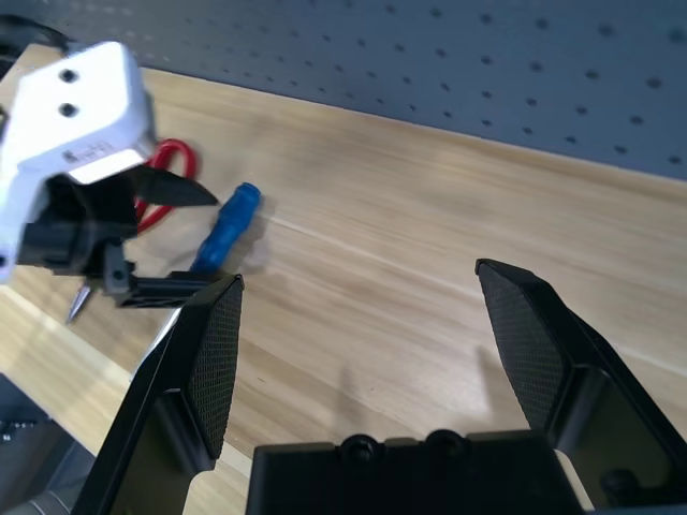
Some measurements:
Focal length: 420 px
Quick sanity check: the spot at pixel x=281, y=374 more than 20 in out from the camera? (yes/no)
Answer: No
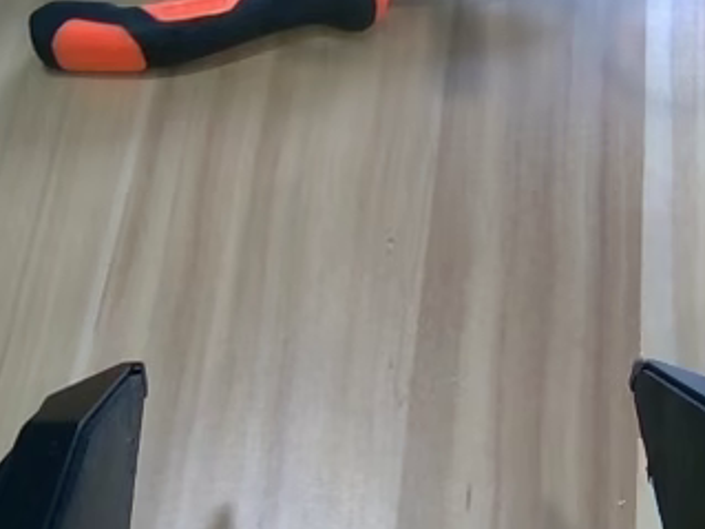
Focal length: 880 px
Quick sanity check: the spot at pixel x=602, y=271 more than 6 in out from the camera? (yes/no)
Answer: Yes
